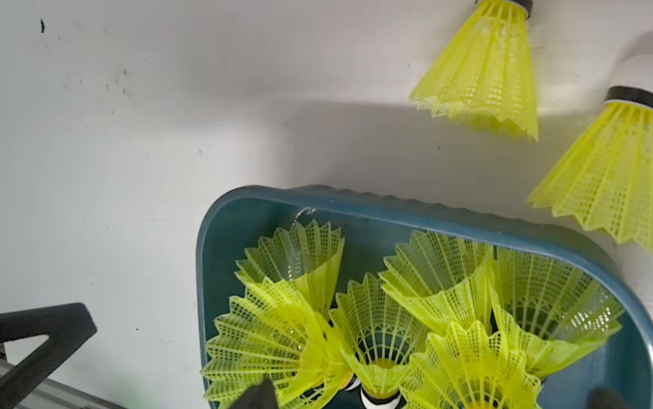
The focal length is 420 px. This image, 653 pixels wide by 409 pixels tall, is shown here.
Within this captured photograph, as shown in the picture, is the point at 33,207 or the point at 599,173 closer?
the point at 599,173

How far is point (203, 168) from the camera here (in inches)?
13.84

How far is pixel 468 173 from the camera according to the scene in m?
0.229

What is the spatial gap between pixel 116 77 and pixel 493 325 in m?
0.350

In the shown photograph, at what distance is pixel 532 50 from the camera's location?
195 mm

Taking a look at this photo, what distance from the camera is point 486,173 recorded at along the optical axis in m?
0.223

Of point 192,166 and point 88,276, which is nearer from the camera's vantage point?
point 192,166

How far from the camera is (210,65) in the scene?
32.5cm

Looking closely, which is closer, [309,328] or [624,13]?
[624,13]

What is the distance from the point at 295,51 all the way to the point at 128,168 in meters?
0.202

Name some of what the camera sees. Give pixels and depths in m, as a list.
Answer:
- storage box (642, 315): 0.137 m

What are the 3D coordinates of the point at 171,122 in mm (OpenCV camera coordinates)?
(-116, -62, 361)

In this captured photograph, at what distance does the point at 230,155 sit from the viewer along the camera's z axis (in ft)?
1.090

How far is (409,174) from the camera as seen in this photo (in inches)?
9.85

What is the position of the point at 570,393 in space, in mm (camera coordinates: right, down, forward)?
(135, 98, 220)

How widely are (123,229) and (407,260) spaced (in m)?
0.295

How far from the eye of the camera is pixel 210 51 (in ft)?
1.055

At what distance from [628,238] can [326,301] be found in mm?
168
